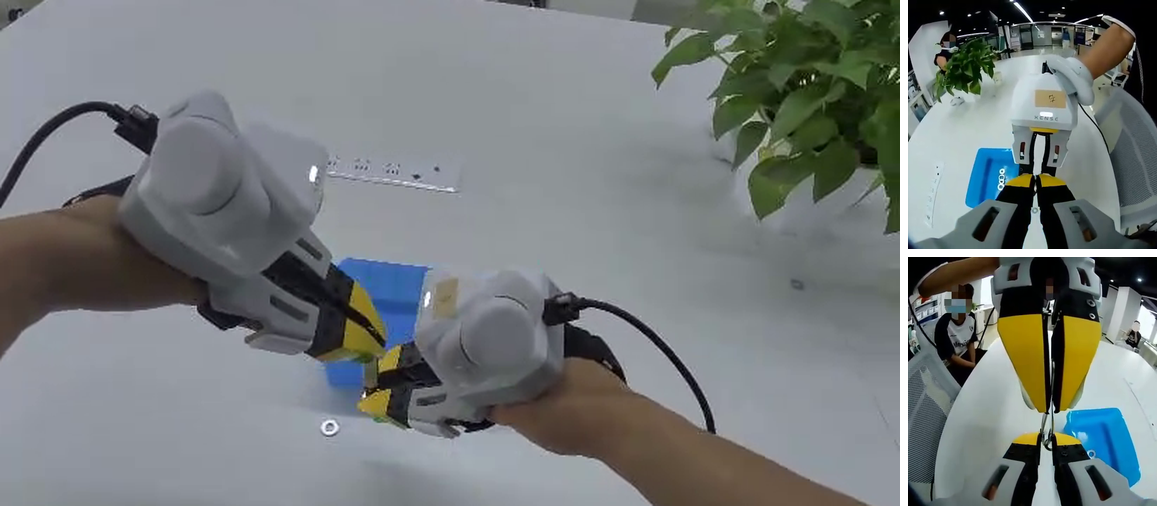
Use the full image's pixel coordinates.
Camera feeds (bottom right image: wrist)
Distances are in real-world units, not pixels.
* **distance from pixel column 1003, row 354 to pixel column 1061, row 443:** 15.4 inches.
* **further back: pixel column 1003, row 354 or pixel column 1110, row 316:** Pixel column 1110, row 316.
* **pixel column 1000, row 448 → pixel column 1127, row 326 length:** 180.4 inches.
